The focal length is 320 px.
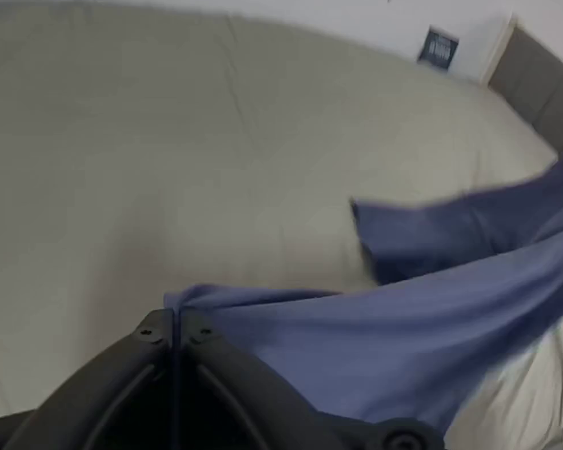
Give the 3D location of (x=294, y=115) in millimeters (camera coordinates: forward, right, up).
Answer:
(624, 33, 214)

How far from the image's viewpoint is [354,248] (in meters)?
0.460

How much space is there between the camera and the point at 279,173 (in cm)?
50.3

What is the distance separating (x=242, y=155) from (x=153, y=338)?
17.20 inches

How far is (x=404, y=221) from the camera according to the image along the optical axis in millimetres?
522

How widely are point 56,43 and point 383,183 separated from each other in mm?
814

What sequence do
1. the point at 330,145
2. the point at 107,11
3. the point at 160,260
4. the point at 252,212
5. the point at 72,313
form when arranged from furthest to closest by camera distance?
the point at 107,11, the point at 330,145, the point at 252,212, the point at 160,260, the point at 72,313

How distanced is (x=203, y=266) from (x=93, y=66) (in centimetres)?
51.8

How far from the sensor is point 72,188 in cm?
35.9

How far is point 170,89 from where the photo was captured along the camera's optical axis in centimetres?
56.1

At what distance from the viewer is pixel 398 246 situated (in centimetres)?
47.9

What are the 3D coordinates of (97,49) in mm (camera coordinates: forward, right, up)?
(596, -416, 416)

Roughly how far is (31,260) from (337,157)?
50.3 cm

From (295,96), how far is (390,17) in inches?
27.14

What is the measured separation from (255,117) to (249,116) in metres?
0.012

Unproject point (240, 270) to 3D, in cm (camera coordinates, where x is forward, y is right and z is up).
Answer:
(38.3, -4.6, -5.4)

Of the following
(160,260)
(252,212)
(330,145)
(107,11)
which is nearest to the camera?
(160,260)

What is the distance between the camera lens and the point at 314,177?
20.55 inches

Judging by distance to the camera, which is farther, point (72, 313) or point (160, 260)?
point (160, 260)

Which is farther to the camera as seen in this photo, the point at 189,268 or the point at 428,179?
the point at 428,179

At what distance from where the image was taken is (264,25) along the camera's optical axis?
3.112ft

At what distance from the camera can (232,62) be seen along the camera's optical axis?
2.335ft

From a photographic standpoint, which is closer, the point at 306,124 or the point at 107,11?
the point at 306,124
